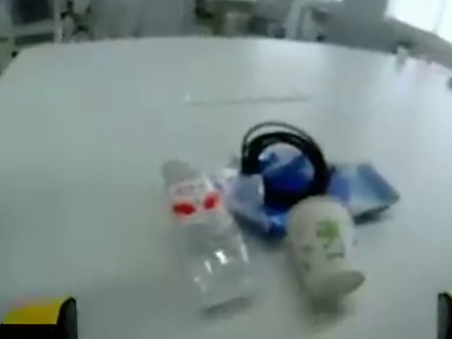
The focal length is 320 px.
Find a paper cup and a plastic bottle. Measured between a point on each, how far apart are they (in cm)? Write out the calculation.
Paper cup: at (322, 247), depth ≈ 26.4 cm
Plastic bottle: at (206, 238), depth ≈ 26.8 cm
Gap in the image plane ≈ 10.1 cm
Depth gap = 26.8 - 26.4 = 0.4 cm
Straight-line distance = √(gap in the image plane² + depth gap²) = √(10.1² + 0.4²) = 10.1 cm
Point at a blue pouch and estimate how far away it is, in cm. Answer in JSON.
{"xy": [360, 191], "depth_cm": 42.1}
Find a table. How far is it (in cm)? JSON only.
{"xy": [99, 114], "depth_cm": 51.4}
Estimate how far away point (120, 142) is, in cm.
44.8
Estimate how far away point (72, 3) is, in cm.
251.9
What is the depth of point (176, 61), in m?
0.82
